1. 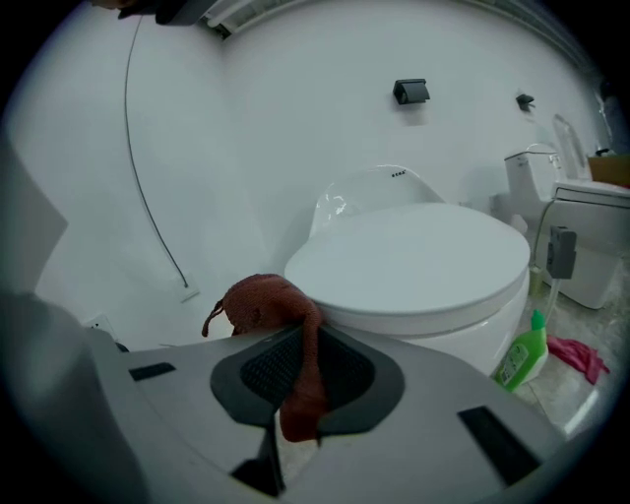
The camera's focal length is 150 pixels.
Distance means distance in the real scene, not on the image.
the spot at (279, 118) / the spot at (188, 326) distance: 1.144 m.
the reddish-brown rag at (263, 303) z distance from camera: 0.099 m.
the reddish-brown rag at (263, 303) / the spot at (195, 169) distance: 0.784 m.
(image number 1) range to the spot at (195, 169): 0.524 m.
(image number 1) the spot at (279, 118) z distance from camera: 0.715 m.
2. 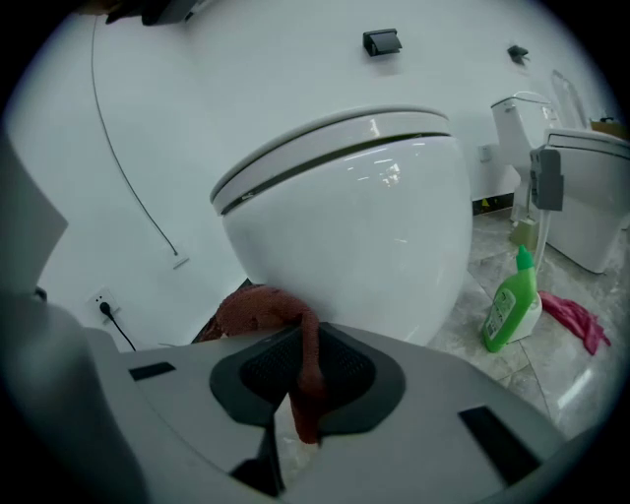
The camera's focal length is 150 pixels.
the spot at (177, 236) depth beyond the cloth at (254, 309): 0.385 m.
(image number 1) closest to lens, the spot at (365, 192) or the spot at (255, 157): The spot at (365, 192).
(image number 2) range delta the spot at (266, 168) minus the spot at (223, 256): -0.607 m.
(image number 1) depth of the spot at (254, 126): 0.756 m.
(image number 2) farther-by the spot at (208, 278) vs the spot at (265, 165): 0.507 m.
